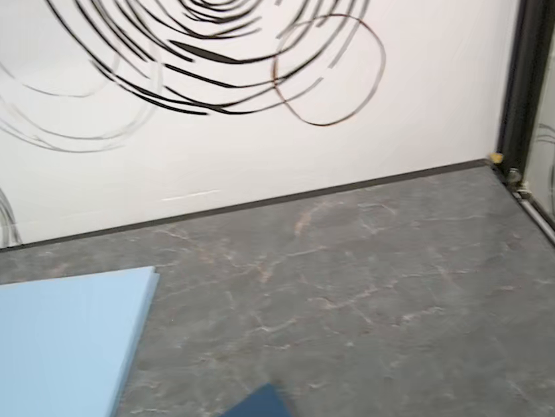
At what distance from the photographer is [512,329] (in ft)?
1.132

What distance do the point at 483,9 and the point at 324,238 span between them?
0.917ft

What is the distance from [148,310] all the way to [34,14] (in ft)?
0.950

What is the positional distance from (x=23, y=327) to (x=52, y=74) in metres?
0.238

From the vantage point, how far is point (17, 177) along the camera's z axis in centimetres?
53.7

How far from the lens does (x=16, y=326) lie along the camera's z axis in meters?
0.437

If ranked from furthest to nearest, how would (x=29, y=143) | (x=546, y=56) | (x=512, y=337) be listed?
(x=29, y=143)
(x=546, y=56)
(x=512, y=337)

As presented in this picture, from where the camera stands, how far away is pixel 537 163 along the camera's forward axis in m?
0.516

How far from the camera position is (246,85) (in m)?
0.490

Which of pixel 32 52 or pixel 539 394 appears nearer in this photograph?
pixel 539 394

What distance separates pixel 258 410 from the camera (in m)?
0.325

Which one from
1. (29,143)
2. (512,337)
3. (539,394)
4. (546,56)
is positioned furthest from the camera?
(29,143)

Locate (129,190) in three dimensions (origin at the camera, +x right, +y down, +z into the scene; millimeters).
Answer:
(-177, -20, 550)

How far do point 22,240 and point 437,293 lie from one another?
500mm

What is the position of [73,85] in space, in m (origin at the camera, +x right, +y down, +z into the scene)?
(-0.214, -0.121, 0.484)

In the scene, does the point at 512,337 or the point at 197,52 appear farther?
the point at 197,52

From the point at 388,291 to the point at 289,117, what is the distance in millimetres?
220

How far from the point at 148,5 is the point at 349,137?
251mm

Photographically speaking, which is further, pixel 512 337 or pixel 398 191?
pixel 398 191

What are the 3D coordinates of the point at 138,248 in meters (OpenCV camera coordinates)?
(-0.151, 0.041, 0.500)

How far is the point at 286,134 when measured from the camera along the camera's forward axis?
521 millimetres

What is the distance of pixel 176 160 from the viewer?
0.532 m

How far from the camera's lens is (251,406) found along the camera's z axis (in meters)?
0.329
